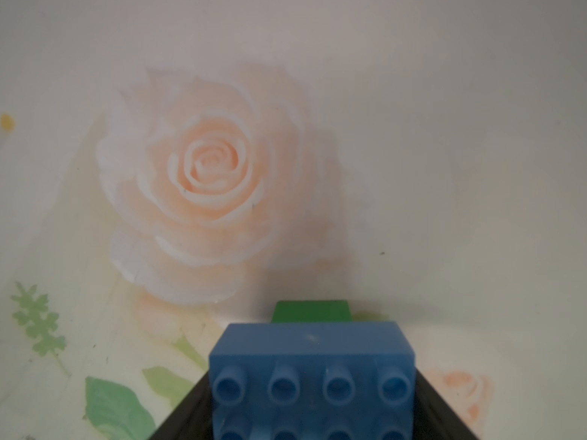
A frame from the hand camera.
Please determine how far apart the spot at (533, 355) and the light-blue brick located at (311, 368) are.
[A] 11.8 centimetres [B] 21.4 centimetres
[A]
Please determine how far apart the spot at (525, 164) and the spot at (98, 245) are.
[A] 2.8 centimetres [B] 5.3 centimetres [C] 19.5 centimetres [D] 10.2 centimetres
[C]
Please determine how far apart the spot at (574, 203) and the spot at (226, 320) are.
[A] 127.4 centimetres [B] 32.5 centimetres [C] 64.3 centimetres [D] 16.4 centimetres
[D]
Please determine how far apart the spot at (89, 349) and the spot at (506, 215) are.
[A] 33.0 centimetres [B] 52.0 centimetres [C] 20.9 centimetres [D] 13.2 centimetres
[C]
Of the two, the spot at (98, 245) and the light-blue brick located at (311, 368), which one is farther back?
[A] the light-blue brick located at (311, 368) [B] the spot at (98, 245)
[B]
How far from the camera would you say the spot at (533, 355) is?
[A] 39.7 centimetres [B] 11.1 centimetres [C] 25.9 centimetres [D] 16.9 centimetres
[B]
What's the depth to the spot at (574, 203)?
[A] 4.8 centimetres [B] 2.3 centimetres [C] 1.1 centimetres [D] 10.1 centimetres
[D]
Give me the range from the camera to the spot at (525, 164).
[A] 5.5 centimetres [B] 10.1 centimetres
[B]
